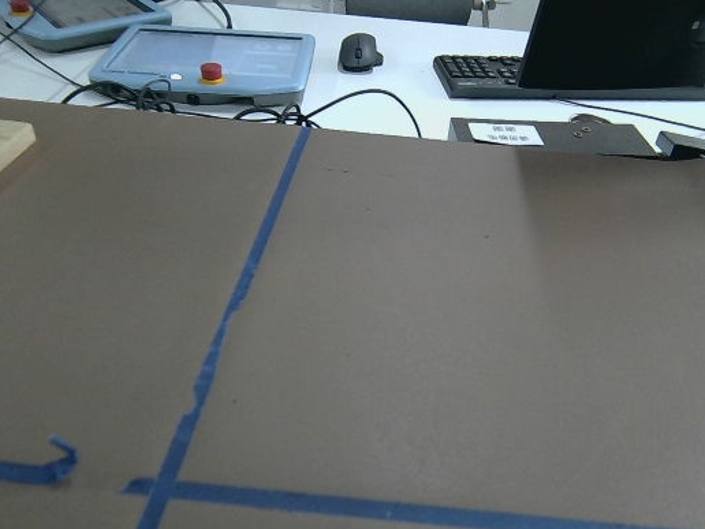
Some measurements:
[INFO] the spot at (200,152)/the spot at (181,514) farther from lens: the spot at (200,152)
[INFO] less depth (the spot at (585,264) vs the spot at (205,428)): the spot at (205,428)
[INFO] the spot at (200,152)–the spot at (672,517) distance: 466 millimeters
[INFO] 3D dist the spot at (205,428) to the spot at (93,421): 61 millimeters
